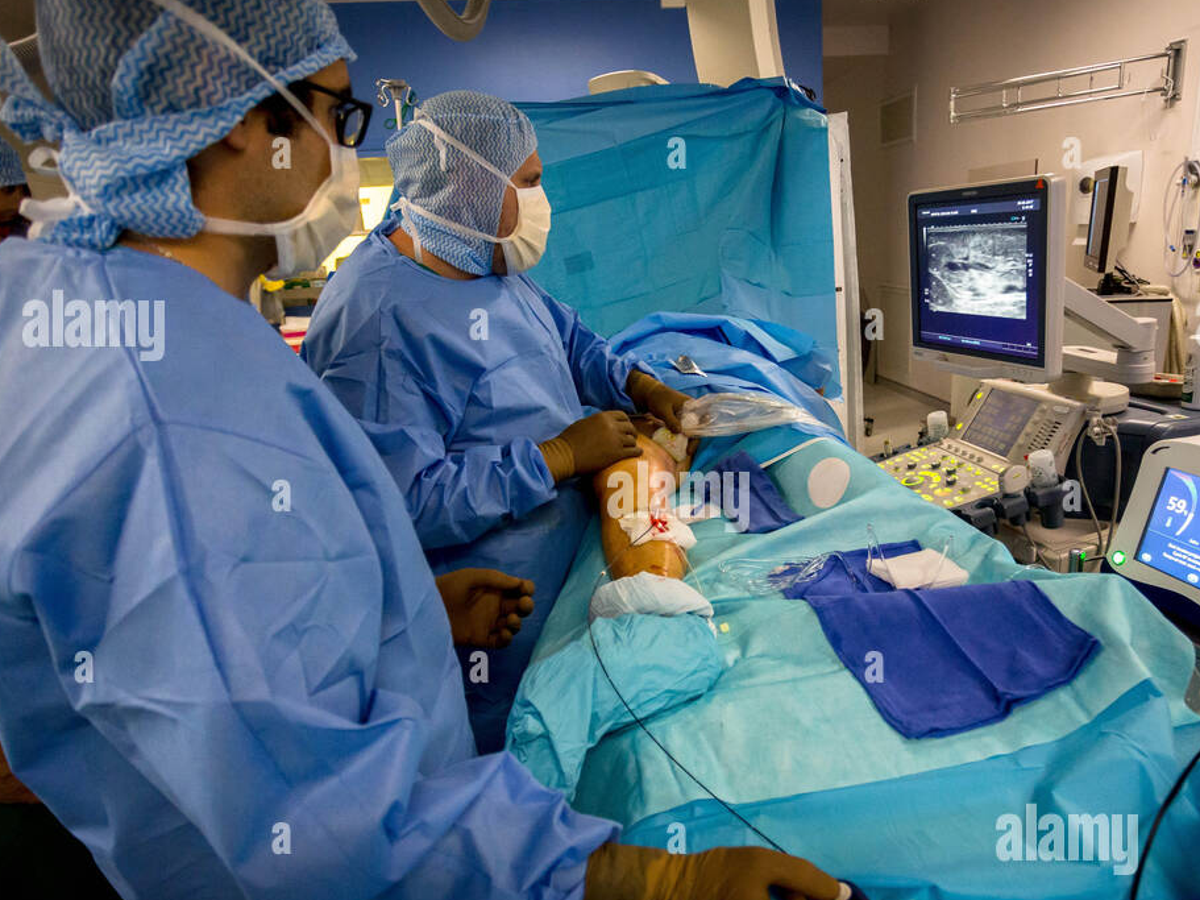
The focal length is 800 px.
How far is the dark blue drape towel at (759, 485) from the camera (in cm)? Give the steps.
Edges: (723, 458), (778, 529)
Actual size ≈ 21.0 cm
Size in pixels = √((778 − 723)² + (529 − 458)²) = 90 px
Distance = focal length × actual size / size in pixels = 800 × 21.0 / 90 = 186.7 cm
